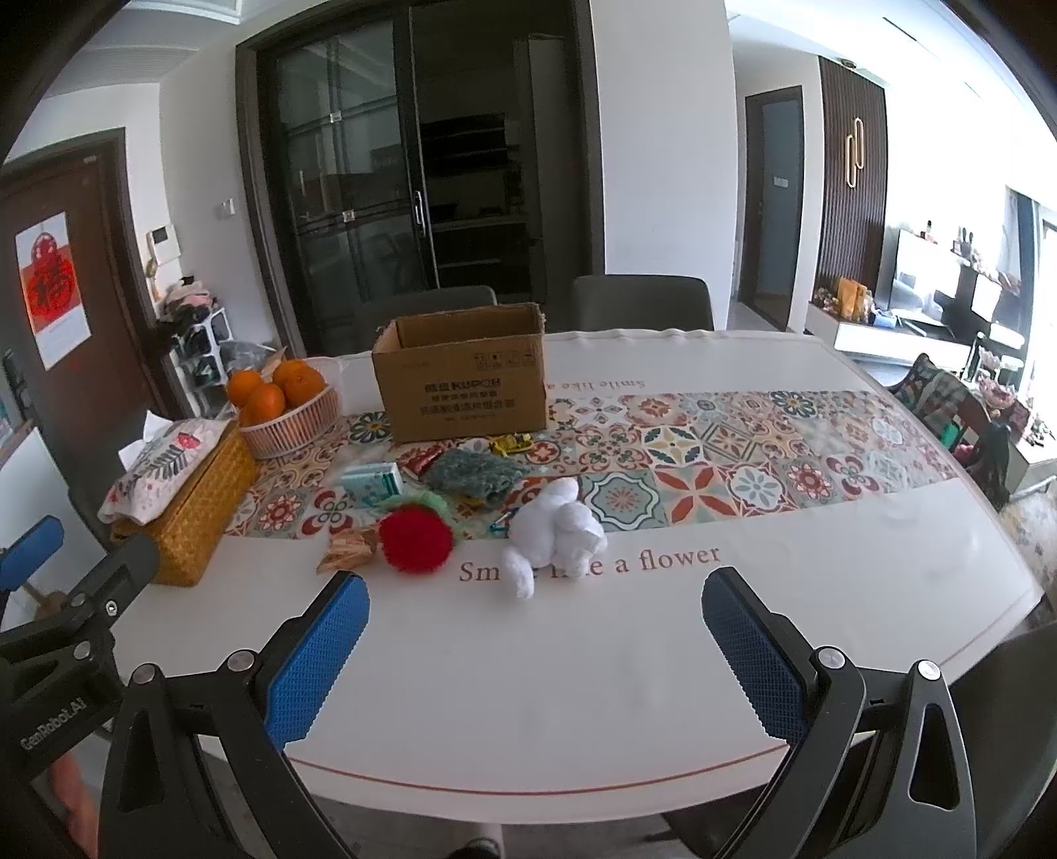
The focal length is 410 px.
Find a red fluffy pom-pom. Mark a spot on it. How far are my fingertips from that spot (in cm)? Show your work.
Where the fingertips would meet: at (538, 567), depth ~ 12.9 cm
Red fluffy pom-pom: at (416, 536), depth ~ 39.0 cm
Ahead = object depth - fingertip depth = 39.0 - 12.9 = 26.1 cm
Right of the fingertips ~ -11.9 cm
Down from the fingertips ~ 4.4 cm
Distance = sqrt(ahead**2 + right**2 + down**2) = sqrt(26.1**2 + (-11.9)**2 + 4.4**2) = 29.0 cm
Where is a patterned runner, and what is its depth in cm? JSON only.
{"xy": [726, 455], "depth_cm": 52.6}
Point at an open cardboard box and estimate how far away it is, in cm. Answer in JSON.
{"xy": [462, 380], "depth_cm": 53.4}
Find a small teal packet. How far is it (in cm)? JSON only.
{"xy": [377, 481], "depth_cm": 46.4}
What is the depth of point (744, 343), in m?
0.834
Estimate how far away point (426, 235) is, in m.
1.552
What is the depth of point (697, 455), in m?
0.531
